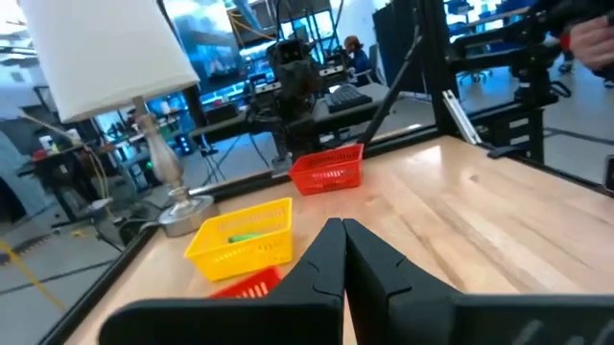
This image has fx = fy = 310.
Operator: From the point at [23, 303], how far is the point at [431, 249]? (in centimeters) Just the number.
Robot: 325.2
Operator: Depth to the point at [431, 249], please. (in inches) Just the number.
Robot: 15.1
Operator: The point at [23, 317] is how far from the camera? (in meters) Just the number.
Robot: 2.197
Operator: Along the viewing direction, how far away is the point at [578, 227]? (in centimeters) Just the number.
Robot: 34.6
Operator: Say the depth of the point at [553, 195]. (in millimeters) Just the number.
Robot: 413
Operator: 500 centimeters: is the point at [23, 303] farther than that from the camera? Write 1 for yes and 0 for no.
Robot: 0
